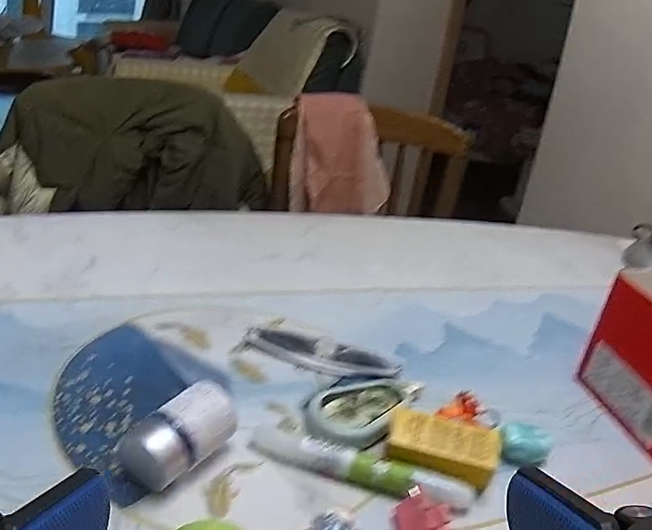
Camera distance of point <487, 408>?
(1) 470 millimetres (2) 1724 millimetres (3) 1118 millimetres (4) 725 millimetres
(1) 470 millimetres
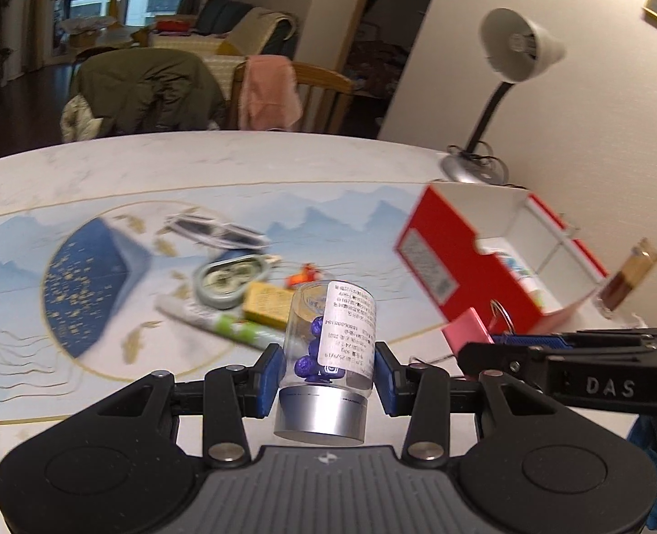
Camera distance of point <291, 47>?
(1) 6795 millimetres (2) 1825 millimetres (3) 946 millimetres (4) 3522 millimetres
(2) 1825 millimetres
